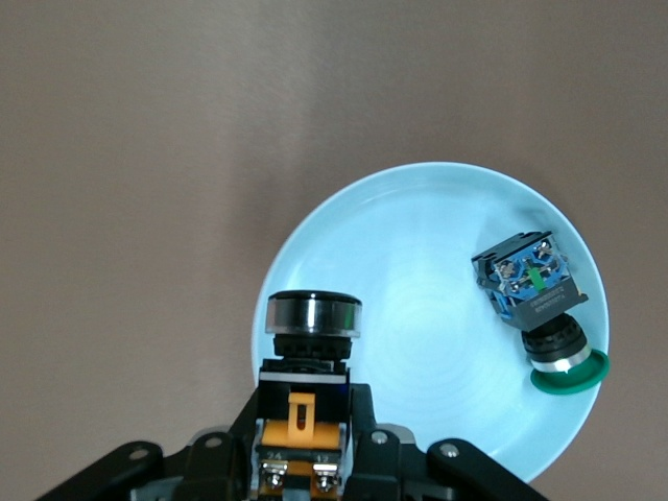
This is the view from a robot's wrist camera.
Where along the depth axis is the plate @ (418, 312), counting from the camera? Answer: 22.1 cm.
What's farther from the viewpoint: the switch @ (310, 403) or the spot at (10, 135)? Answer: The spot at (10, 135).
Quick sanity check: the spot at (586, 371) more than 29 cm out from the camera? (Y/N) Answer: N.
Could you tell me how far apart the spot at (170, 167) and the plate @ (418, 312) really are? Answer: 15.3 cm.
